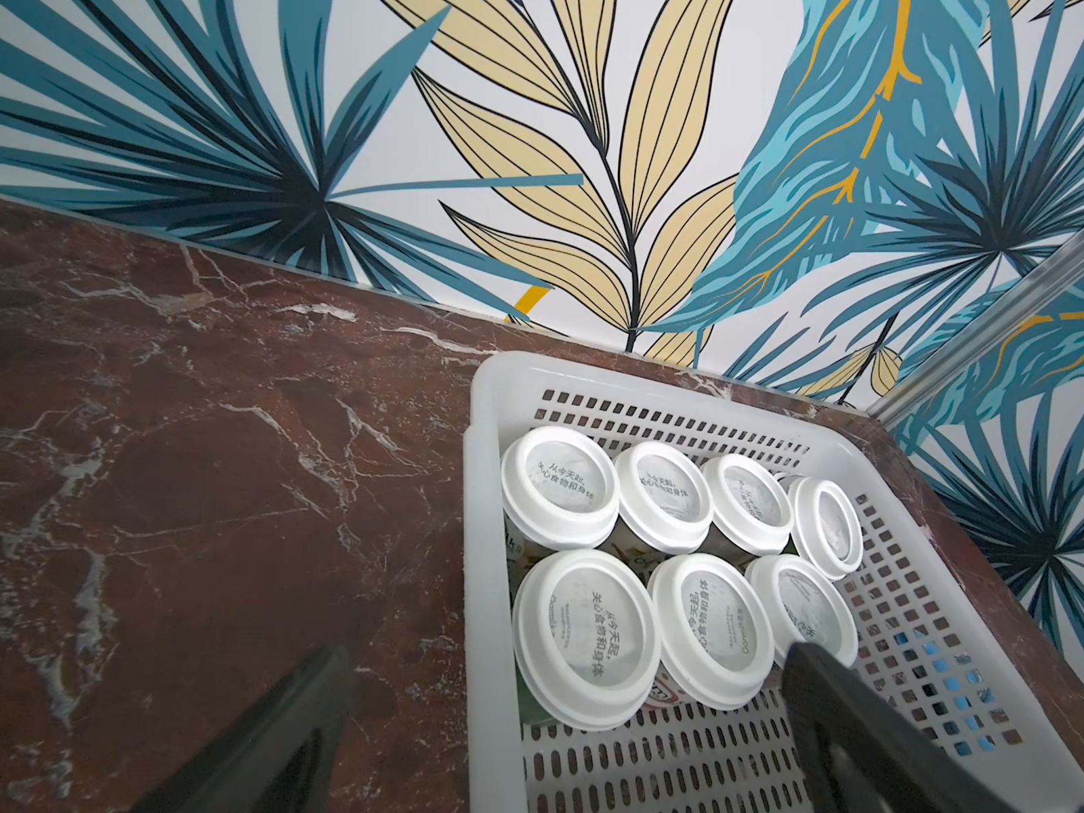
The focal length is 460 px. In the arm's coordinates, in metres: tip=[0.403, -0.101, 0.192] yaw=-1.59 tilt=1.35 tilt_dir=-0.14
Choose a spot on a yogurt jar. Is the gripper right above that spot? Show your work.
Yogurt jar: pixel (713, 585)
Spot straight below the gripper: (459, 753)
Offset right in the image ≈ 0.137 m
Offset up in the image ≈ 0.091 m
Image right, in the arm's axes = (cos(yaw), sin(yaw)) = (cos(-1.59), sin(-1.59)) = (-0.019, -1.000)
Image up, in the arm's axes = (-sin(yaw), cos(yaw)) = (1.000, -0.019)
Move = offset right × image right + offset up × image up = 0.137 × (-0.019, -1.000) + 0.091 × (1.000, -0.019) = (0.088, -0.139) m
New position = tip + move = (0.403, -0.101) + (0.088, -0.139) = (0.491, -0.240) m
Length of the move = √(0.088² + (-0.139)²) = 0.165 m
Lined up (within 0.02 m)? 0.165 ≥ 0.02, so no
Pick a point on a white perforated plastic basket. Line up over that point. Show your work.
White perforated plastic basket: pixel (690, 760)
Spot straight below the gripper: (459, 753)
Offset right in the image ≈ 0.164 m
Offset up in the image ≈ 0.032 m
Image right, in the arm's axes = (cos(yaw), sin(yaw)) = (cos(-1.59), sin(-1.59)) = (-0.019, -1.000)
Image up, in the arm's axes = (-sin(yaw), cos(yaw)) = (1.000, -0.019)
Move = offset right × image right + offset up × image up = 0.164 × (-0.019, -1.000) + 0.032 × (1.000, -0.019) = (0.029, -0.165) m
New position = tip + move = (0.403, -0.101) + (0.029, -0.165) = (0.432, -0.266) m
Length of the move = √(0.029² + (-0.165)²) = 0.168 m
Lined up to begin with (within 0.02 m)? 0.168 ≥ 0.02, so no
